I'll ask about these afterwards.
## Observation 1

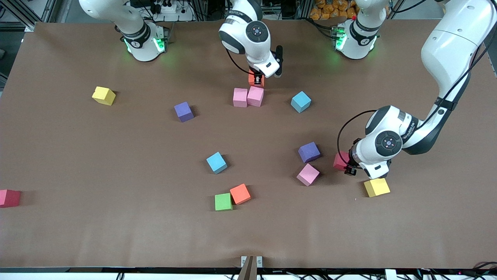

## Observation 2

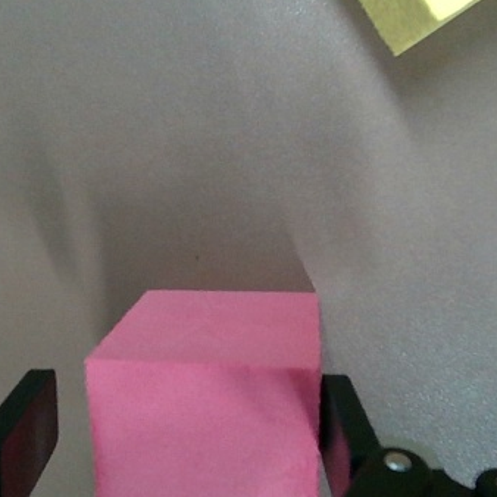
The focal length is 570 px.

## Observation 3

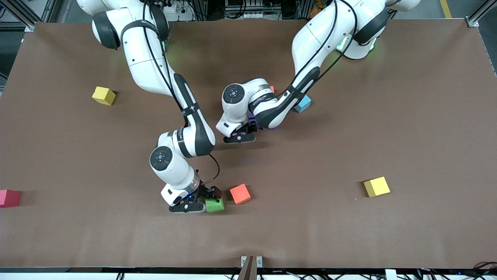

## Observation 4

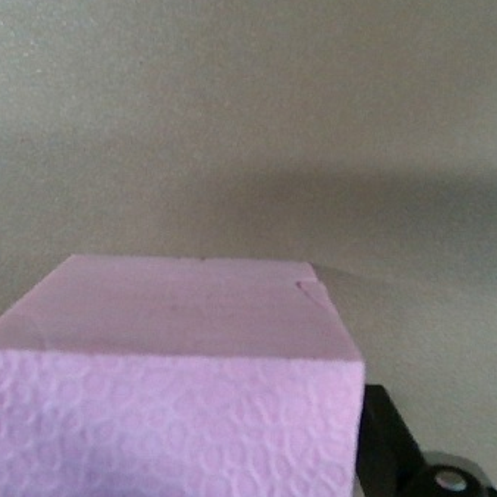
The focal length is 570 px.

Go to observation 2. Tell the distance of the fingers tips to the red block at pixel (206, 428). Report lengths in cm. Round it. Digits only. 3
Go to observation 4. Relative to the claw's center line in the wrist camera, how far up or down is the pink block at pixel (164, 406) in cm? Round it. up by 4
